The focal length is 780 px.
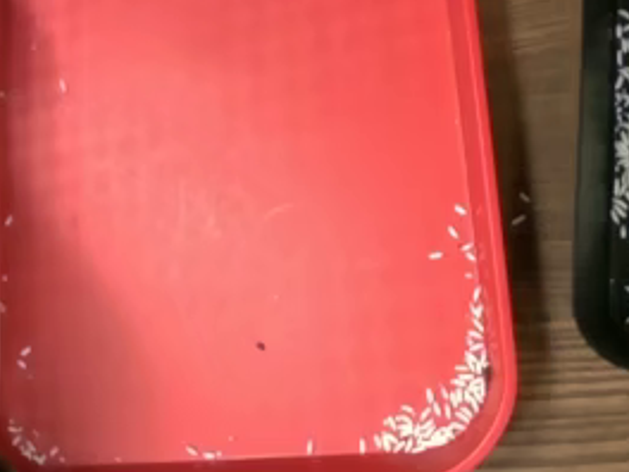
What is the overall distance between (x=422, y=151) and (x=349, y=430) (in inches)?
5.02

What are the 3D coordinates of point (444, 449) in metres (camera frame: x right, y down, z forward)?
(0.055, 0.089, 0.321)

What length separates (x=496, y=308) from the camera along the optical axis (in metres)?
0.309

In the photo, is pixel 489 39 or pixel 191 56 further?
pixel 191 56

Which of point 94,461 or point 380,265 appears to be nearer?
point 380,265

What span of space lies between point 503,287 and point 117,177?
0.215 m

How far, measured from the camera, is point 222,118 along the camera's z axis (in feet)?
1.285

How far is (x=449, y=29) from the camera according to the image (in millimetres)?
343

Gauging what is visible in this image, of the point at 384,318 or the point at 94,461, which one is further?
the point at 94,461

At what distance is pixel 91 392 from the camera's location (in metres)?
0.407

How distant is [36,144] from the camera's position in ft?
1.455

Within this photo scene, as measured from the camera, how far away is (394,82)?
0.353m

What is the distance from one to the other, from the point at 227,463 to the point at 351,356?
79 millimetres

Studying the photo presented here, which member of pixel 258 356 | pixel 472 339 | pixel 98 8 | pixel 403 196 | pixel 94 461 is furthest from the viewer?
pixel 98 8

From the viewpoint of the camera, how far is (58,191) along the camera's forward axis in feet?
1.420

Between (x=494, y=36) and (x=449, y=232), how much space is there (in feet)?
0.295

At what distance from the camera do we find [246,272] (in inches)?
14.78

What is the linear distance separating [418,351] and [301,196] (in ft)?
0.300

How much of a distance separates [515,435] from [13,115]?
32.5cm

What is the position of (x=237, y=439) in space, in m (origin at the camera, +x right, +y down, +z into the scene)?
(-0.035, 0.094, 0.367)

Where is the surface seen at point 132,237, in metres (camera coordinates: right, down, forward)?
(-0.092, 0.000, 0.408)

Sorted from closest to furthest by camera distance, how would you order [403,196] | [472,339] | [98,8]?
[472,339] < [403,196] < [98,8]

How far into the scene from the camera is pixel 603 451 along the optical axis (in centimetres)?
29.9
